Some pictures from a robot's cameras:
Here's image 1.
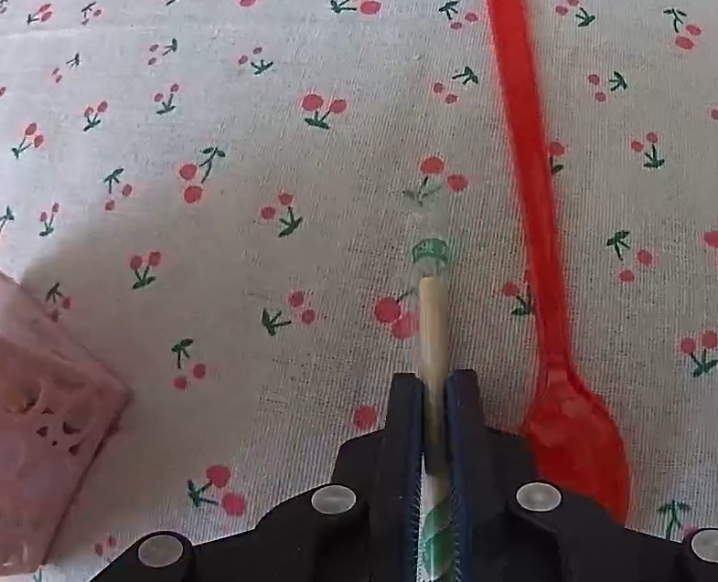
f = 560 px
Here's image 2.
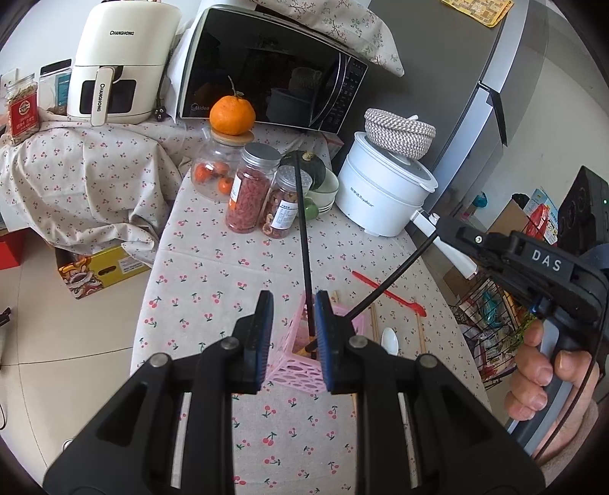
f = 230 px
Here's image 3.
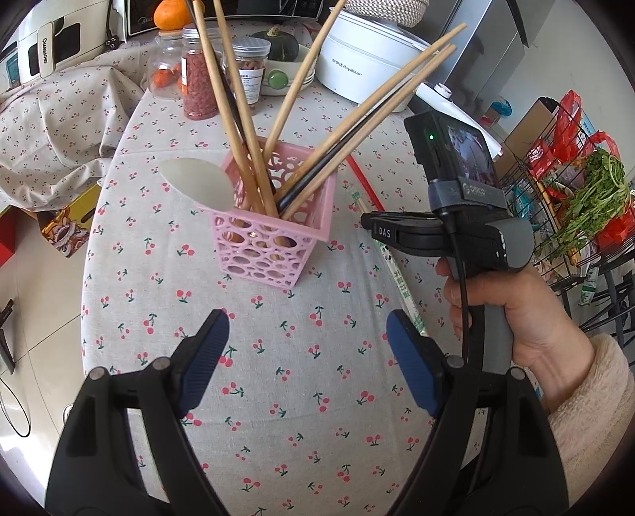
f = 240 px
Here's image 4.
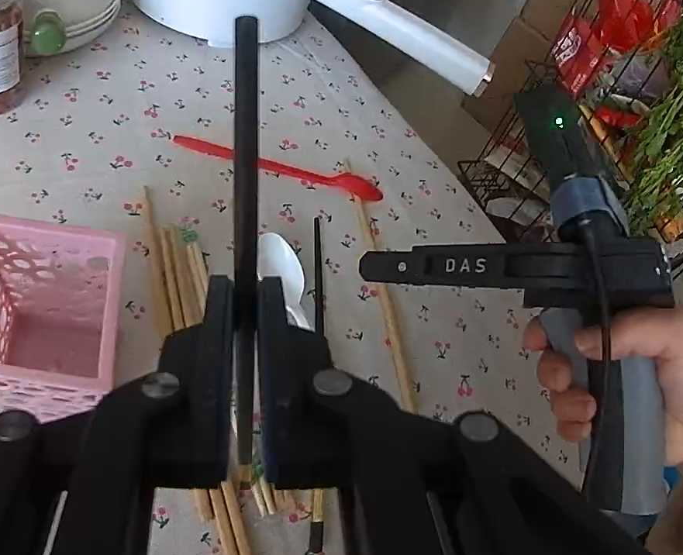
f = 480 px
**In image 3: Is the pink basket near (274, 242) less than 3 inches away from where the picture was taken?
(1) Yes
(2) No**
2

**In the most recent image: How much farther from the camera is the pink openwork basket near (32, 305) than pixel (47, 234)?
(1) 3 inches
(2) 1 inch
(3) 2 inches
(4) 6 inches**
3

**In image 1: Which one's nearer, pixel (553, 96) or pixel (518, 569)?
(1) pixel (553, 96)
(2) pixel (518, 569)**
2

